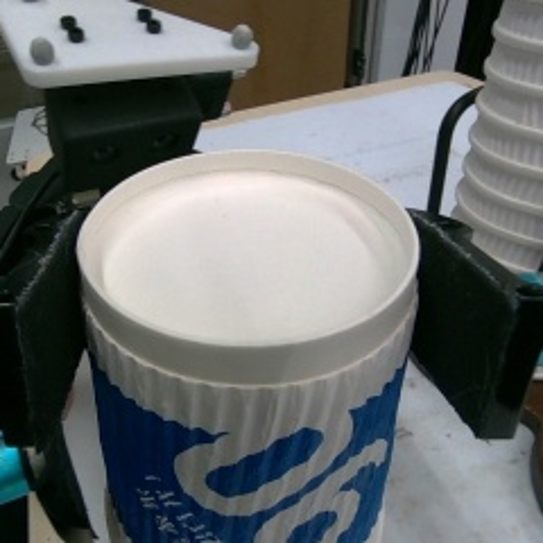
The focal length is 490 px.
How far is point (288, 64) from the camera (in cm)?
183.8
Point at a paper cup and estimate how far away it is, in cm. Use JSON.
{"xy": [250, 247], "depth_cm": 9.4}
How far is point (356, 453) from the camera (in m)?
0.087
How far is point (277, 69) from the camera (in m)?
1.840
